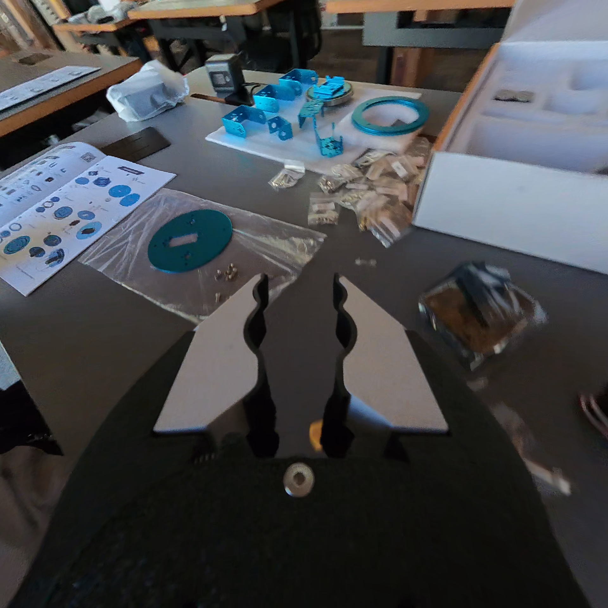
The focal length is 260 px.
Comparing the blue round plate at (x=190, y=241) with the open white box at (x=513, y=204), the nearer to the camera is the open white box.
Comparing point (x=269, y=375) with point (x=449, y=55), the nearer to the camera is point (x=269, y=375).
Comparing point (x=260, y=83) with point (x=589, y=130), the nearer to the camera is point (x=589, y=130).
